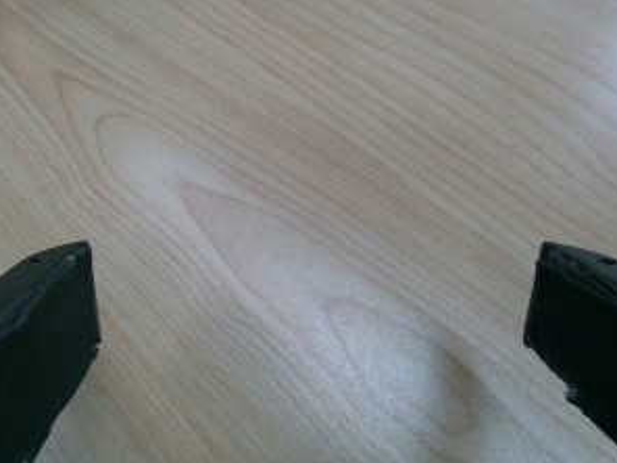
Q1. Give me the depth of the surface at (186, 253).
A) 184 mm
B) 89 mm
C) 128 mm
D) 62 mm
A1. C

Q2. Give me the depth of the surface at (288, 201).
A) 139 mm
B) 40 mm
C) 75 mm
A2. A

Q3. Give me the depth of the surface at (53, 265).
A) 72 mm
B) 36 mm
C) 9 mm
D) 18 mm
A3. A

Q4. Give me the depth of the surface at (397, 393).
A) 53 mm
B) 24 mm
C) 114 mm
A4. C

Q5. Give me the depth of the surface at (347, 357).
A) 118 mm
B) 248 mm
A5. A

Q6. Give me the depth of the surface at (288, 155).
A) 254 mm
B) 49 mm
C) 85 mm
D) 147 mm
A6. D

